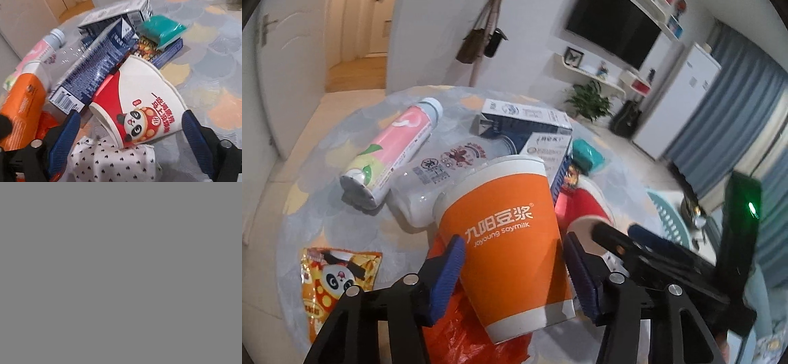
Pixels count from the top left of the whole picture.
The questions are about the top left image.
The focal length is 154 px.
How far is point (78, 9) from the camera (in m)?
2.593
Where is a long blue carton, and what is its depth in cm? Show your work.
Pixel: (95, 68)
Endpoints: (82, 56), (106, 77)
Size in the image = sqrt((106 - 82)^2 + (77 - 56)^2) = 32 px
Actual size ≈ 3.6 cm
Depth = focal length * actual size / size in the image = 154 * 3.6 / 32 = 17.3 cm
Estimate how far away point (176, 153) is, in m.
0.127
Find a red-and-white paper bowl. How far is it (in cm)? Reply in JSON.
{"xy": [145, 101], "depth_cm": 12.4}
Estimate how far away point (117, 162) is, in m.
0.119
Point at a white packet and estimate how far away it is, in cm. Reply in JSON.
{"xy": [115, 171], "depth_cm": 11.4}
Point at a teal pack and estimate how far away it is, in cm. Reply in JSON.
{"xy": [162, 29], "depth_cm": 18.0}
